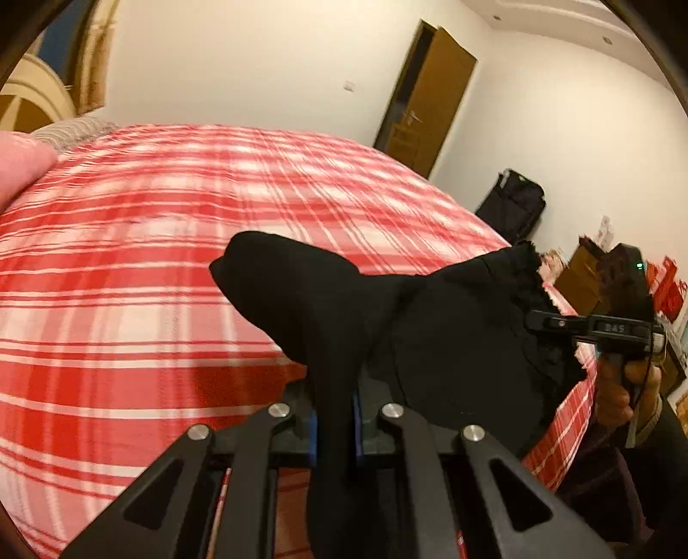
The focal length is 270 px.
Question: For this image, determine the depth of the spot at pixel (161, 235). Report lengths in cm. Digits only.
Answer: 27.9

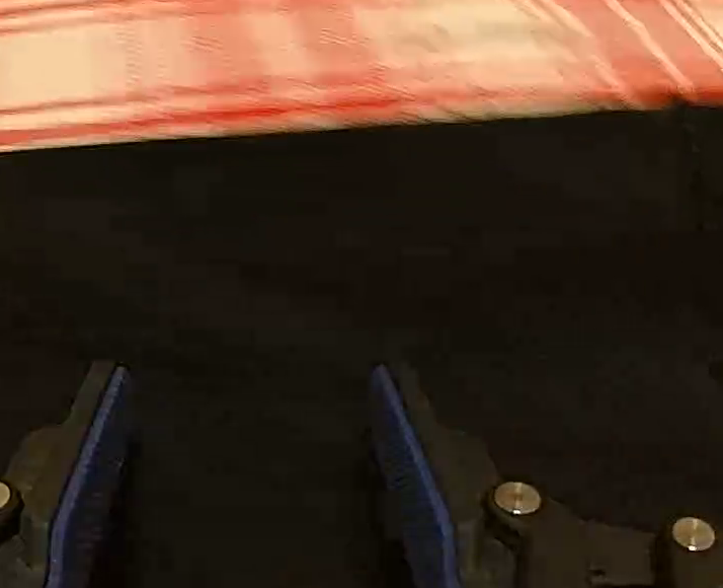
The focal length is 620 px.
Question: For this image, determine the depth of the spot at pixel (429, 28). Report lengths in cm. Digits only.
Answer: 22.4

